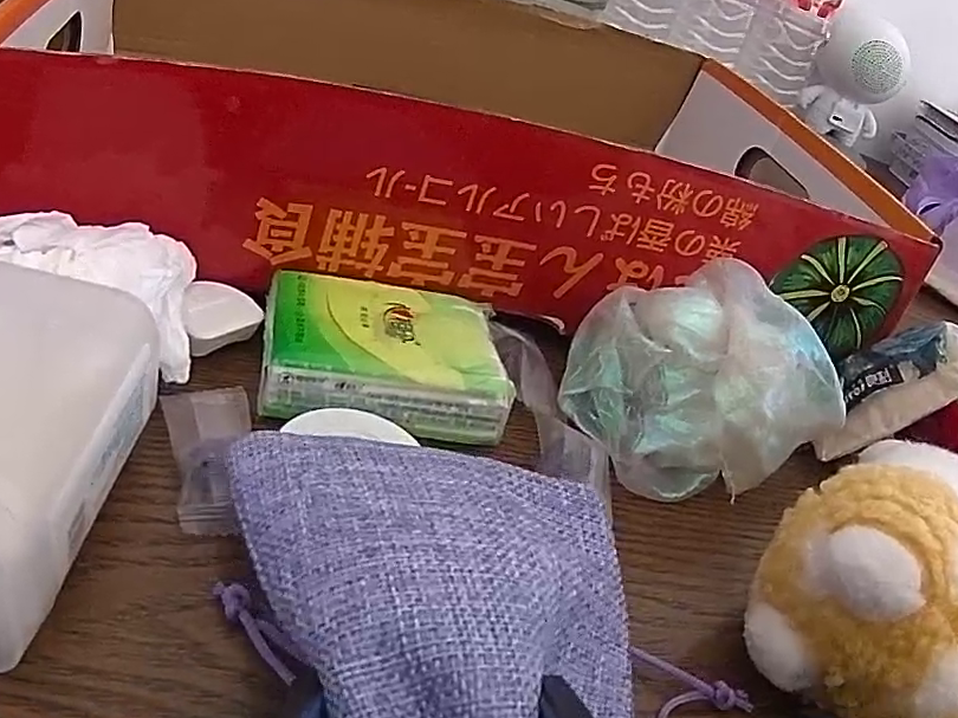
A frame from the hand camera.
Would the red cardboard box @ [269, 110] be cut away before the middle if you cropped the photo bit by bit from its left side? Yes
Using pixel coordinates with the origin at the top-left corner, does the green tissue pack have a larger x value than the yellow-and-white plush toy? No
For an observer opposite the camera and looking at it, does the yellow-and-white plush toy appear to the left of the green tissue pack? Yes
Reading the picture downward from its upper edge, which comes last, the green tissue pack or the yellow-and-white plush toy? The yellow-and-white plush toy
